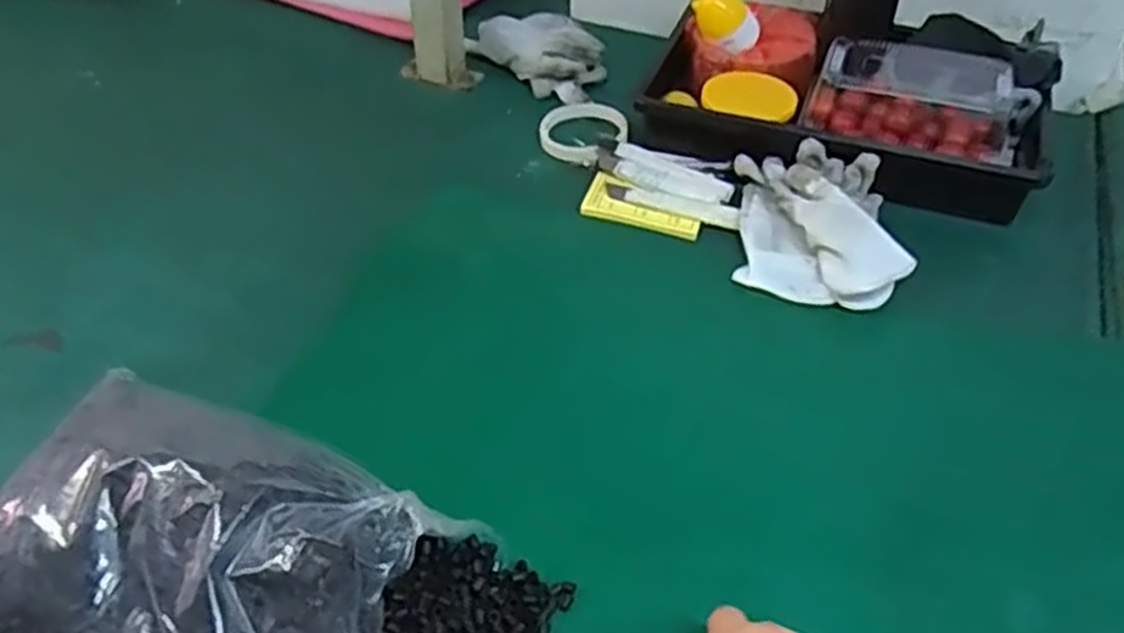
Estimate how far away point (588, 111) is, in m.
0.864
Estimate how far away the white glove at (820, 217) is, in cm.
73.9
